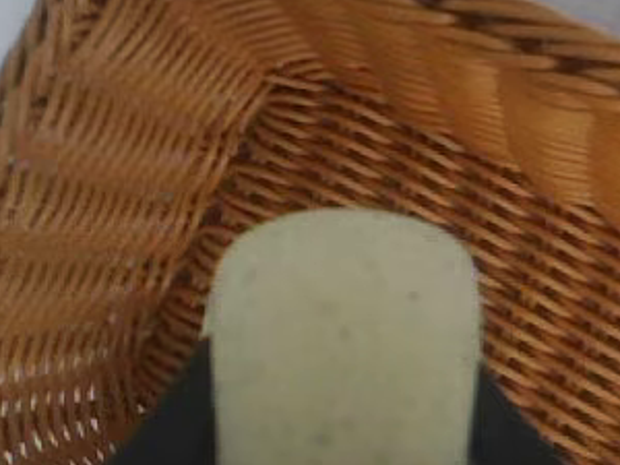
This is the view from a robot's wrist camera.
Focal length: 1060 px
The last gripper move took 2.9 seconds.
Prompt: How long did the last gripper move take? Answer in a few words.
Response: 2.9 seconds

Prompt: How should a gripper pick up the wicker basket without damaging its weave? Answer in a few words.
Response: Grip the rim gently

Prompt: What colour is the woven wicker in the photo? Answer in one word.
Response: Brown

Prompt: Identify whichever of the spot at (339, 410) and the spot at (158, 313) lies farther from the camera.
Response: the spot at (158, 313)

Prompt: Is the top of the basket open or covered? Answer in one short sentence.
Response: The top of the basket is open.

Prompt: Checking: how far is the spot at (492, 253) from my camera right now?
Response: approx. 0.296 m

